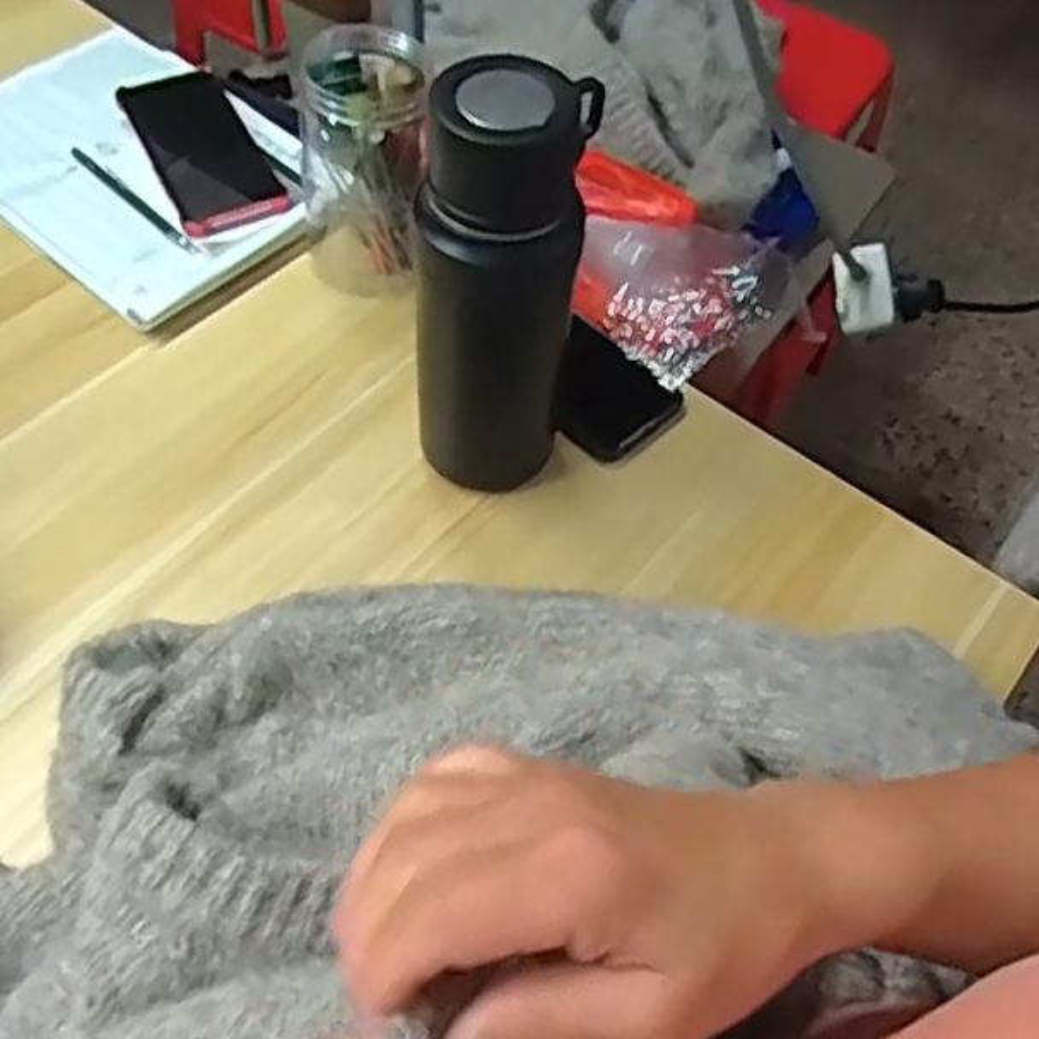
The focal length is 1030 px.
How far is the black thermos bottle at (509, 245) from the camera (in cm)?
55.5
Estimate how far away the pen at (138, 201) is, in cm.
75.8
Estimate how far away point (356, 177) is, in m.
0.640
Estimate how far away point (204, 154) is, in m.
0.766
